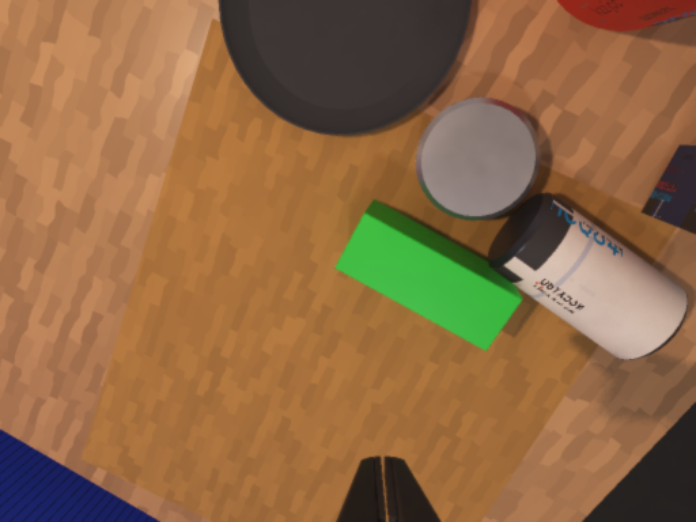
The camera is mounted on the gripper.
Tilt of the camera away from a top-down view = 18 deg
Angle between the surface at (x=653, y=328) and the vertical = 88 deg
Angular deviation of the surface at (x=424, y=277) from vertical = 90 deg
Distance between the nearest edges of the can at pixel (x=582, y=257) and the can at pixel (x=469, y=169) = 0.7 cm
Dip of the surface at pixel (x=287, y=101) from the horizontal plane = 28 deg
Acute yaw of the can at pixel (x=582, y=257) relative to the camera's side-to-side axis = 34 deg
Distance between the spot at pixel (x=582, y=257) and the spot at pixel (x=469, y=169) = 9.5 cm
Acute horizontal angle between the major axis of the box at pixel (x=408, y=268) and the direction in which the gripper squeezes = 28 deg
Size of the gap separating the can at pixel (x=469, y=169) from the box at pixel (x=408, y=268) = 2.1 cm
